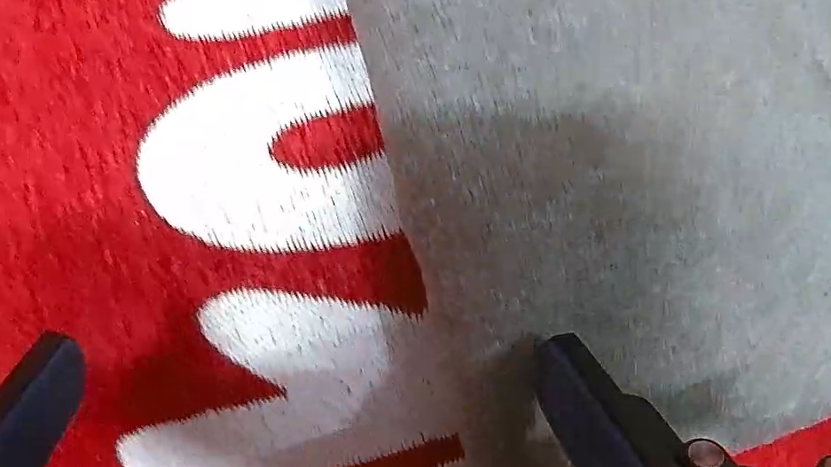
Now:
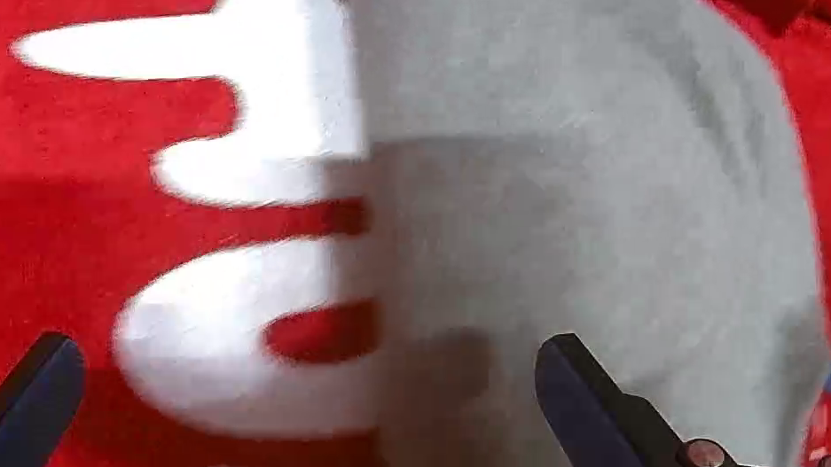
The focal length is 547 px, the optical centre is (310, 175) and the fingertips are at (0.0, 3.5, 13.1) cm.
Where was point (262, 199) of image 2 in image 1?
[257, 28]
